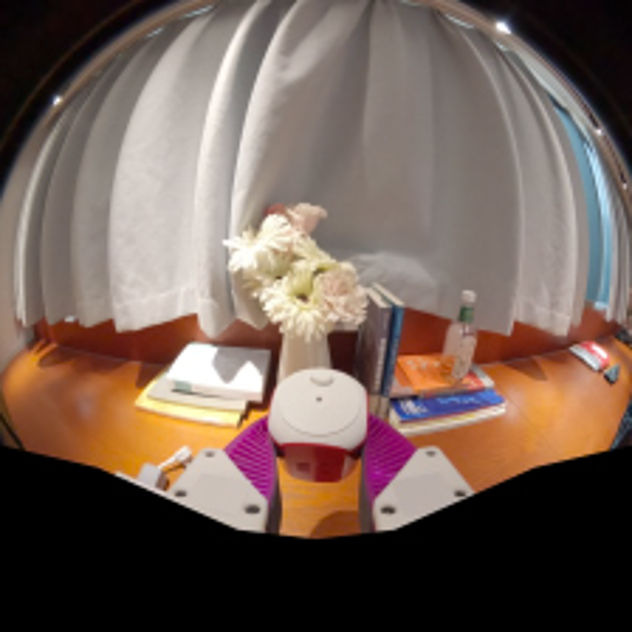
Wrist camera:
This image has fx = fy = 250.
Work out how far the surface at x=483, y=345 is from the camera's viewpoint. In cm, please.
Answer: 61.1 centimeters
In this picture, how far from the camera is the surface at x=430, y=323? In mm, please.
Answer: 588 millimeters
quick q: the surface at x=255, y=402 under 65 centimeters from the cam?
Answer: yep
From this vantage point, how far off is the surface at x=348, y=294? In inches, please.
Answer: 13.7 inches
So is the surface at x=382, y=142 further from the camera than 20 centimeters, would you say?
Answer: yep
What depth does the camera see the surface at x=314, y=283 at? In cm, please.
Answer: 35.2 centimeters
